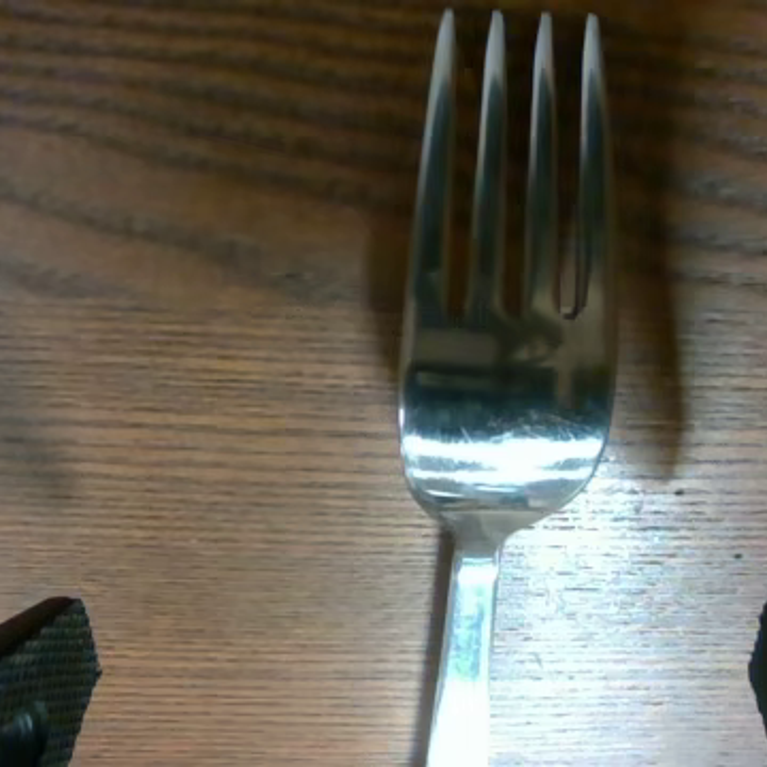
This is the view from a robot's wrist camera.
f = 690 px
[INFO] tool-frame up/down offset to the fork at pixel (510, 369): Up: 4 cm.
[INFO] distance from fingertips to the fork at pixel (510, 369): 4 cm.
